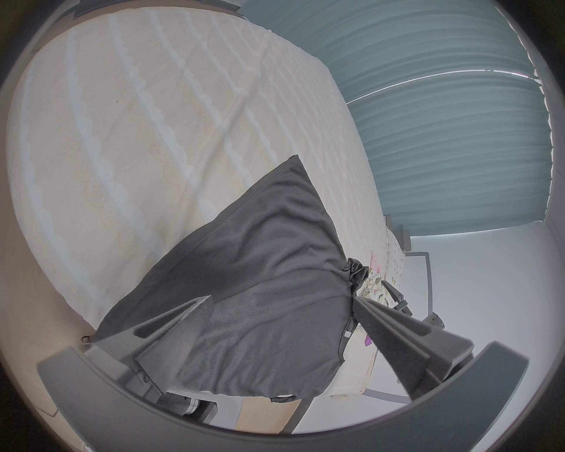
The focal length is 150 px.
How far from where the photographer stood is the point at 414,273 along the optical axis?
121.4cm

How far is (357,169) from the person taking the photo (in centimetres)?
71.0

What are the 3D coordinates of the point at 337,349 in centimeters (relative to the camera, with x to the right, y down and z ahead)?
(17.6, 39.2, 38.6)

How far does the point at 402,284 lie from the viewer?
121.5cm

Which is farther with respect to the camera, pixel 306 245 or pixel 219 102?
pixel 306 245

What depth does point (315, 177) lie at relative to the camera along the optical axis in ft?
1.148

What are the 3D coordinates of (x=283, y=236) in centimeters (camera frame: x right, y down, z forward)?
(0.3, 1.7, 23.9)

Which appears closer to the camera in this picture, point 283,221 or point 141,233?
point 141,233

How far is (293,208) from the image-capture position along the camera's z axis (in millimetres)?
261

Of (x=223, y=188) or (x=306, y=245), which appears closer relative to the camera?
(x=223, y=188)

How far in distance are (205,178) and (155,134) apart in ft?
0.249

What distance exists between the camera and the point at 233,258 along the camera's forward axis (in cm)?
17.4

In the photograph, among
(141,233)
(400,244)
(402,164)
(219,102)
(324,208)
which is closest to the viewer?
(141,233)

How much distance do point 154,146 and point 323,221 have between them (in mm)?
318

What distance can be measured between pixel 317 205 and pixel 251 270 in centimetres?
20.3

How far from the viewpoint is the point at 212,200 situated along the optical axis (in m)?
0.169

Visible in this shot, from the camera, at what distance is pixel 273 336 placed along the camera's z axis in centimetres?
20.8

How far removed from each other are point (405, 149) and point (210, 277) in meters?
1.733

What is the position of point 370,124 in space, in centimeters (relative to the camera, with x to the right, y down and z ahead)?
(82.0, -93.3, 112.2)

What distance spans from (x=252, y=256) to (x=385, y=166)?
167.7 centimetres

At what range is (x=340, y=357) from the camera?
1.342 ft

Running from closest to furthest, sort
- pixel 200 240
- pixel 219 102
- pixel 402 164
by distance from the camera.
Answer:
1. pixel 200 240
2. pixel 219 102
3. pixel 402 164

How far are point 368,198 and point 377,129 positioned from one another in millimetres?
873
